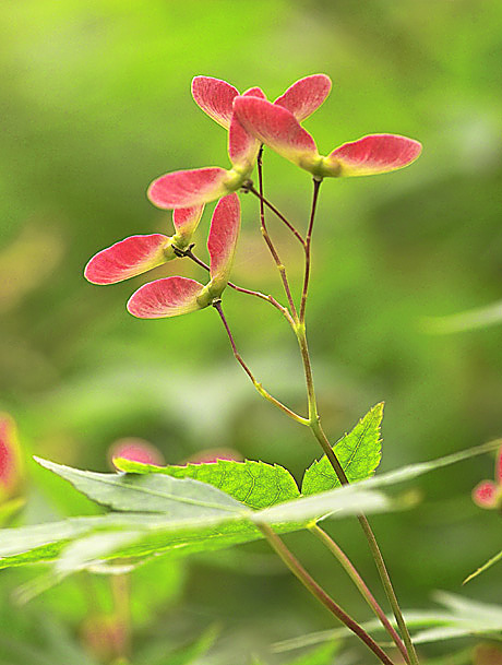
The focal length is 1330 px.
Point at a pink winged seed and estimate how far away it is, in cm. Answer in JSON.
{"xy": [224, 236], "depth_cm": 20.3}
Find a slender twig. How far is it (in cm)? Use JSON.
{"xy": [269, 239], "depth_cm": 20.1}
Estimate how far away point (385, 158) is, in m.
0.196
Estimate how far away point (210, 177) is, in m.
0.192
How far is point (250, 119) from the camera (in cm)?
19.2
